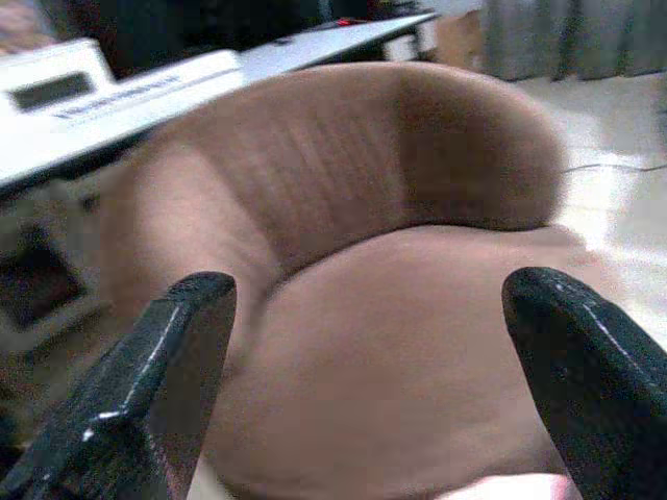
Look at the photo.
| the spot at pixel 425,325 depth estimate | 63.9 centimetres. |
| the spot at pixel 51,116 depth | 104.8 centimetres. |
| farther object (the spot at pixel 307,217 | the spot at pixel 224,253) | The spot at pixel 307,217. |
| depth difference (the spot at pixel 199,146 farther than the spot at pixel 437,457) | 28.2 centimetres. |
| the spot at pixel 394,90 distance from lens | 88.4 centimetres. |
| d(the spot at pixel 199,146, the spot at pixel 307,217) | 24.4 centimetres. |
